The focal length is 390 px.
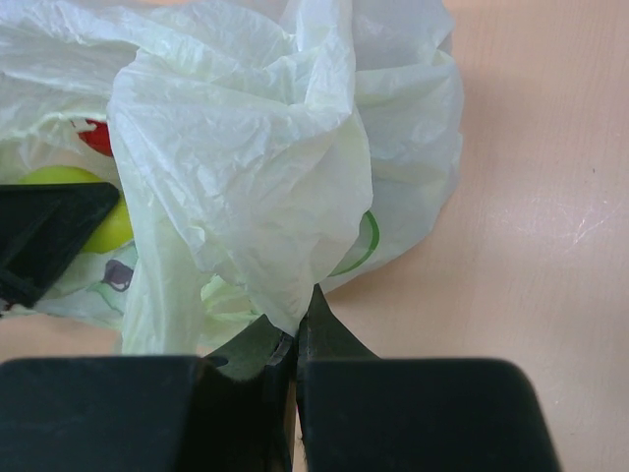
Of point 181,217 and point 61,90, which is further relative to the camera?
point 61,90

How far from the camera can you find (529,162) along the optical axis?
23.2 centimetres

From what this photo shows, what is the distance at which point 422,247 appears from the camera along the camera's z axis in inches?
9.82

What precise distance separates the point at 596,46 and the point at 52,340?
0.473 m

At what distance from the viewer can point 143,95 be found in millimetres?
120

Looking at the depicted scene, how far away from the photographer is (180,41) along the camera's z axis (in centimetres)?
15.1

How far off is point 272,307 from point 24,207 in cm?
18.0

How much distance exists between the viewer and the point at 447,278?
0.799 ft

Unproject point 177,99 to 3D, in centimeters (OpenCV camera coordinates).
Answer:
(-4.3, -4.3, 12.0)

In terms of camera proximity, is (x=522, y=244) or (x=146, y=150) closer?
(x=146, y=150)

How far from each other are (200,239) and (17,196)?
164 millimetres

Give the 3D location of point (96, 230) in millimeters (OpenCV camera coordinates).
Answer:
(-133, -5, 234)

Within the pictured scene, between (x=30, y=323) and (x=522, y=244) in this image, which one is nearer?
(x=522, y=244)

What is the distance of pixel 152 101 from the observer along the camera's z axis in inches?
4.65

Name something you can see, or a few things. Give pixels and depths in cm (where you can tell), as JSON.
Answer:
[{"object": "plastic bag", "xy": [295, 147], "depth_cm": 11.2}, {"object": "printed green ring", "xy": [362, 244]}]

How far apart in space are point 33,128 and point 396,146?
21.1 cm

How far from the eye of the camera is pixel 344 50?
133 mm

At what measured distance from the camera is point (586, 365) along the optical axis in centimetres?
21.4
